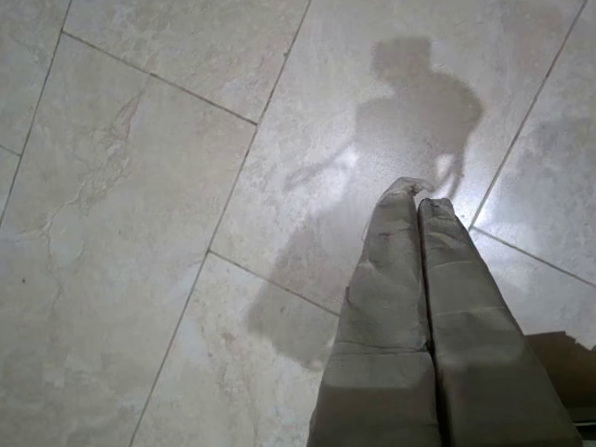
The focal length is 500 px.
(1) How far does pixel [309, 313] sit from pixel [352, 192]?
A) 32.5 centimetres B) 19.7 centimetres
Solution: B
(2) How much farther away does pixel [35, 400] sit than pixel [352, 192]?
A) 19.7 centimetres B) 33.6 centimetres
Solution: A
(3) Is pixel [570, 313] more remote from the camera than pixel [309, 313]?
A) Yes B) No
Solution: B
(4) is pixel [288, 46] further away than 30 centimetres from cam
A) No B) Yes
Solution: B
